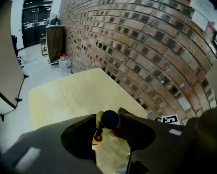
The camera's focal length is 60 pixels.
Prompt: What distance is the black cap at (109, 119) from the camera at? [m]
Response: Maybe 0.093 meters.

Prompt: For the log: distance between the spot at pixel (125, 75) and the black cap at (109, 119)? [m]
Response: They're about 0.391 meters apart.

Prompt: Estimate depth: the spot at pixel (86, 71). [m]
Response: Close to 0.477 meters.

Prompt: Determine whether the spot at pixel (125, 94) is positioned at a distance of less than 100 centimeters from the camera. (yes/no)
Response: yes

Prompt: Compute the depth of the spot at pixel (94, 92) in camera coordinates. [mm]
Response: It's roughly 369 millimeters from the lens.

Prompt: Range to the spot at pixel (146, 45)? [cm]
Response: The spot at pixel (146, 45) sits about 25.5 centimeters away.

